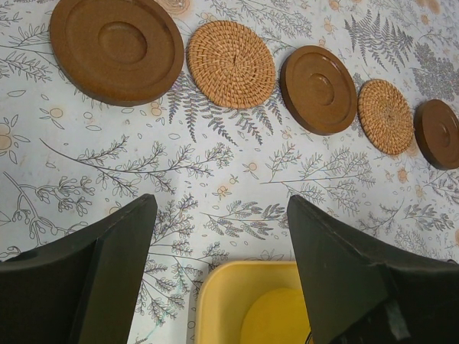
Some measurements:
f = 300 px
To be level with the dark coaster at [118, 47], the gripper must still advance 6.2 inches.
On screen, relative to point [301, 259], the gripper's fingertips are higher.
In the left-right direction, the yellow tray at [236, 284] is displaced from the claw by 0.4 inches right.
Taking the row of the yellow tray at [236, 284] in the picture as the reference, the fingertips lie above it.
